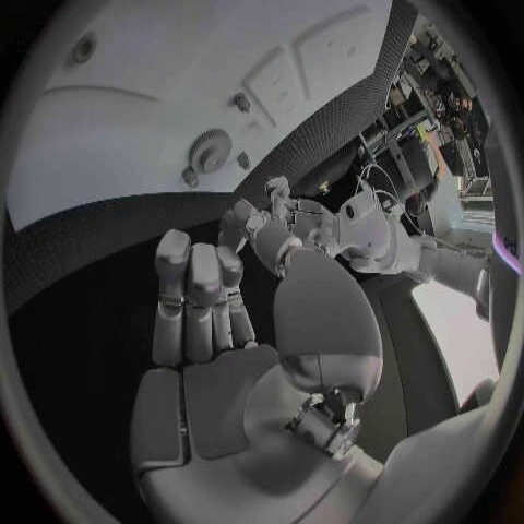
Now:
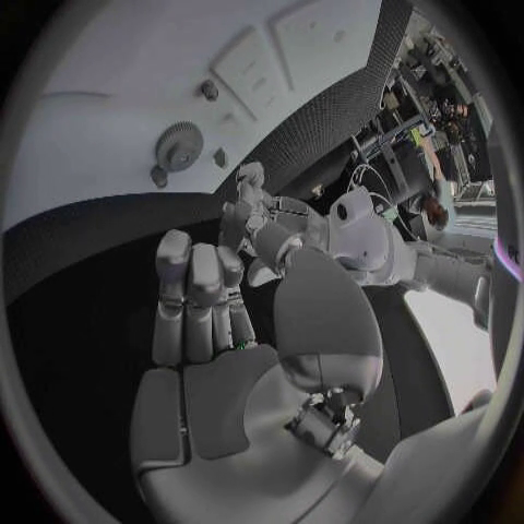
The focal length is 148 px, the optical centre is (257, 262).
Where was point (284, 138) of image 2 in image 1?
[298, 140]
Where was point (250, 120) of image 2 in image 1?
[271, 126]
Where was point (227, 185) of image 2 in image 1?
[247, 185]
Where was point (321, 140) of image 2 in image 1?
[331, 140]
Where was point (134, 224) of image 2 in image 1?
[160, 222]
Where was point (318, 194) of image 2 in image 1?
[325, 190]
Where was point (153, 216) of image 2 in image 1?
[177, 214]
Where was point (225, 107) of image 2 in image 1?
[252, 116]
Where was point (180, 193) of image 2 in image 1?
[204, 193]
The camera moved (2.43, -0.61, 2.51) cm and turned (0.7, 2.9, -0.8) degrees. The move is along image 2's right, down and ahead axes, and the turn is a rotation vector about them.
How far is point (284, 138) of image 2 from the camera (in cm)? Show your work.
In image 1: (298, 140)
Lens distortion: too large to triangulate
Depth by eye ~ 27.3 cm
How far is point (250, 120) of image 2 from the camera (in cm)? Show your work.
In image 1: (271, 126)
Lens distortion: too large to triangulate
Depth by eye ~ 17.8 cm
